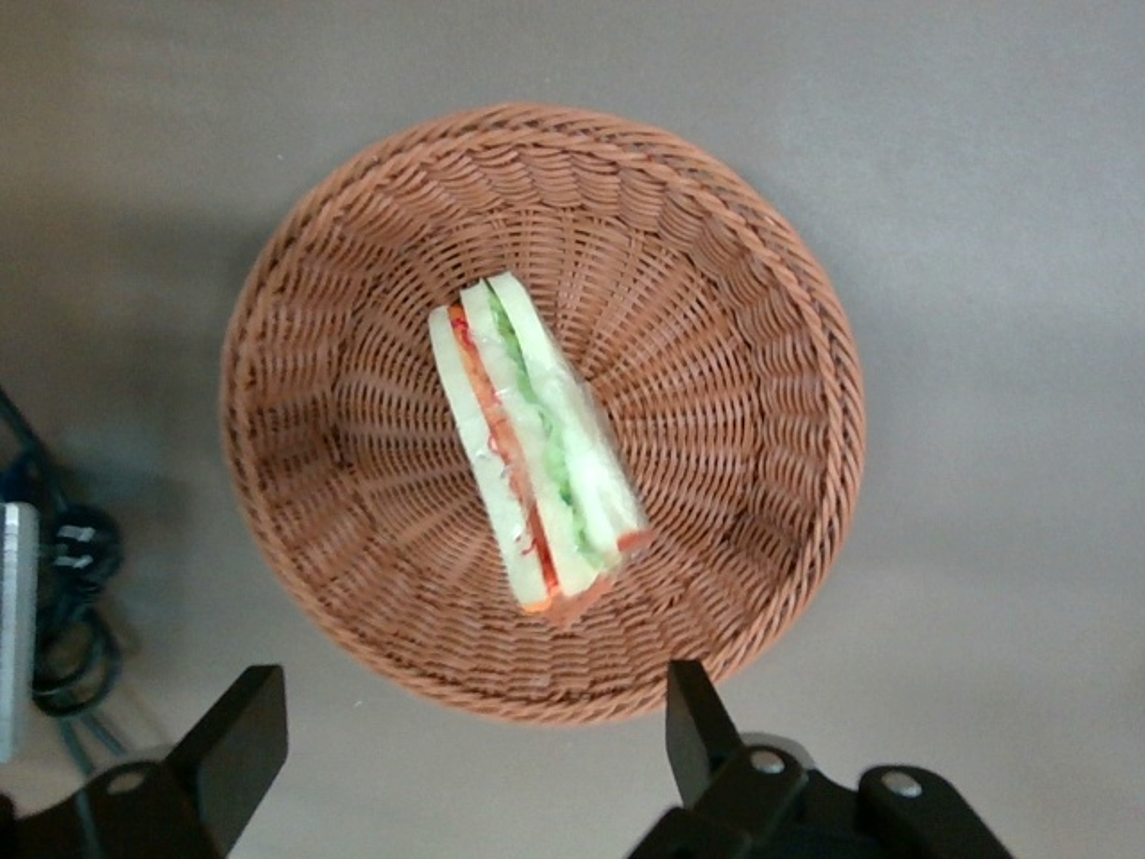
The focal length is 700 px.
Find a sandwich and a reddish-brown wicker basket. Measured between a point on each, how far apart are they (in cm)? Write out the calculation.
Sandwich: at (532, 457), depth ≈ 27.1 cm
Reddish-brown wicker basket: at (752, 358), depth ≈ 33.7 cm
Difference in the image plane ≈ 11.2 cm
Depth difference = 33.7 - 27.1 = 6.6 cm
Total distance = √(difference in the image plane² + depth difference²) = √(11.2² + 6.6²) = 13.0 cm
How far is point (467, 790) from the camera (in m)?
0.45
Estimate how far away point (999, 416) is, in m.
0.35
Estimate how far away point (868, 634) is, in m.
0.39
